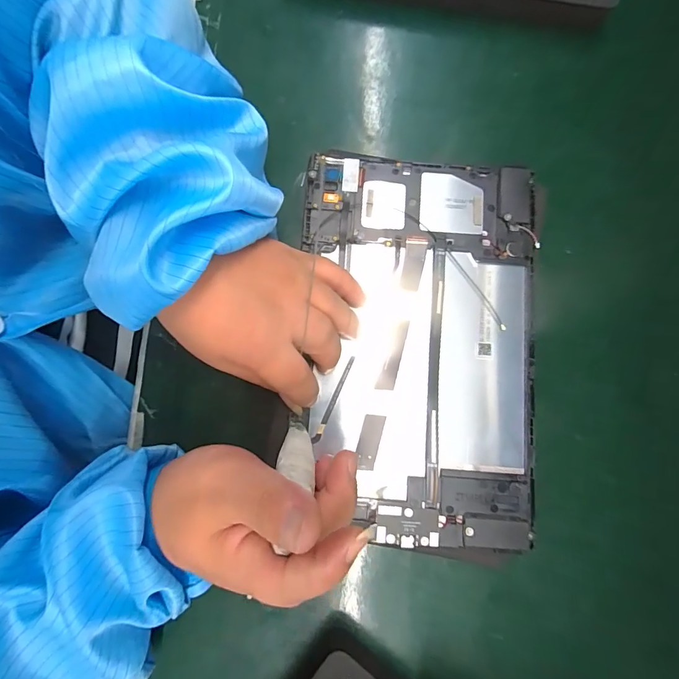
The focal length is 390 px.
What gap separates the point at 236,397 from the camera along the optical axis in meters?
0.273

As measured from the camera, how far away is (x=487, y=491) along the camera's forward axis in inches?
9.05

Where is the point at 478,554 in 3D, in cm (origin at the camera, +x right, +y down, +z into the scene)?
(8.2, 12.7, 22.8)

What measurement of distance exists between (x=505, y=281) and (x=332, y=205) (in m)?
0.123

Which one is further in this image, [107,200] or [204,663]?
[204,663]

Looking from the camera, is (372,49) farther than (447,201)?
Yes

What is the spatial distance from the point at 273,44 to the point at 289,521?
0.340 metres

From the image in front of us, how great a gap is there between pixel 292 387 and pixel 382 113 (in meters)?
0.223

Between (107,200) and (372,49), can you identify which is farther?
(372,49)

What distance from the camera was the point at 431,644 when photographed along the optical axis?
9.53 inches

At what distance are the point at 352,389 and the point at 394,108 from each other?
0.216 m

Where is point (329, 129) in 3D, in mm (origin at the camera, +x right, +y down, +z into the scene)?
(-7, -158, 290)

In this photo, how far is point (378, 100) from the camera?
292mm

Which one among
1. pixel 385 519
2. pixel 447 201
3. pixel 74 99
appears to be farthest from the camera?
pixel 447 201

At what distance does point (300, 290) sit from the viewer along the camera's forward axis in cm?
20.1

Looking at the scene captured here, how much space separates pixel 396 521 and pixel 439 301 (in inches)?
5.35

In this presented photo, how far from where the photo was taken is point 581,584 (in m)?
0.247

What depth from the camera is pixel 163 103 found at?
16.9 centimetres

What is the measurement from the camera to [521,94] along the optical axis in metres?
0.288

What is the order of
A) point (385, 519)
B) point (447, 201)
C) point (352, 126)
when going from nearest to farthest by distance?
point (385, 519) → point (447, 201) → point (352, 126)

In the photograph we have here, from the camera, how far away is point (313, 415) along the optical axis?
240mm

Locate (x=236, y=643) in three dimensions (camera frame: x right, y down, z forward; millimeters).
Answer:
(-65, 193, 246)

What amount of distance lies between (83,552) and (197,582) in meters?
0.060
